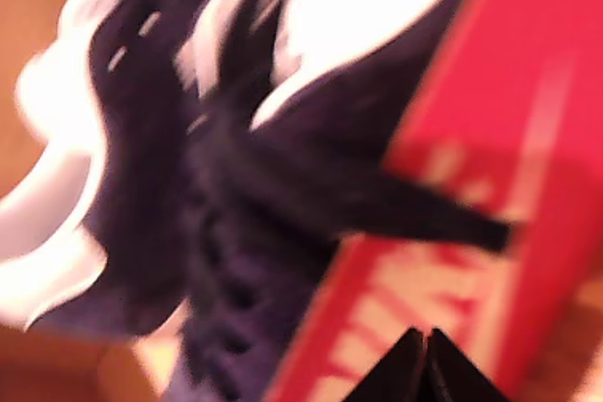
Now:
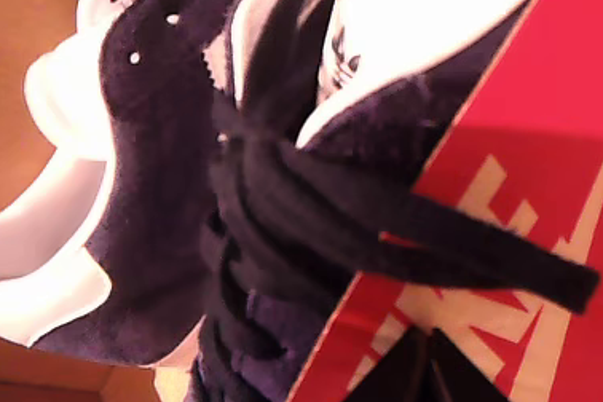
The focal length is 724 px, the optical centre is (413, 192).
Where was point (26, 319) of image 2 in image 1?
[27, 294]
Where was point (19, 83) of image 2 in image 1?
[12, 84]
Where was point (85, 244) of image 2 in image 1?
[79, 225]
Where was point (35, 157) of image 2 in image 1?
[27, 152]
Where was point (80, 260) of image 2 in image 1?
[74, 239]
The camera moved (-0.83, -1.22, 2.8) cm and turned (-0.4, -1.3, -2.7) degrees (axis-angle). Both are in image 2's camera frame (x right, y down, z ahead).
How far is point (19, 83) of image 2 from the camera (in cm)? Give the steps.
In image 1: (12, 84)
Lens distortion: small
With the camera's turn undone = (12, 84) rotated by (0.4, 1.3, 2.7) degrees = (38, 62)
Parallax in y = 62 - 83 = -21 px
Pixels from centre = 62 - 192 = -130 px
Depth = (focal length * move down - pixels from centre * move ahead) / parallax = (724 * (-1.22) - (-130) * 2.8) / (-21) = (-883.28 - (-364)) / (-21) = -519.28 / (-21) = 24.7 cm
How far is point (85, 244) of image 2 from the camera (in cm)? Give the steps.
In image 1: (79, 225)
Lens distortion: small
With the camera's turn undone = (79, 225) rotated by (0.4, 1.3, 2.7) degrees = (98, 204)
Parallax in y = 204 - 244 = -40 px
Pixels from centre = 204 - 192 = 12 px
Depth = (focal length * move down - pixels from centre * move ahead) / parallax = (724 * (-1.22) - 12 * 2.8) / (-40) = (-883.28 - 33.6) / (-40) = -916.88 / (-40) = 22.9 cm
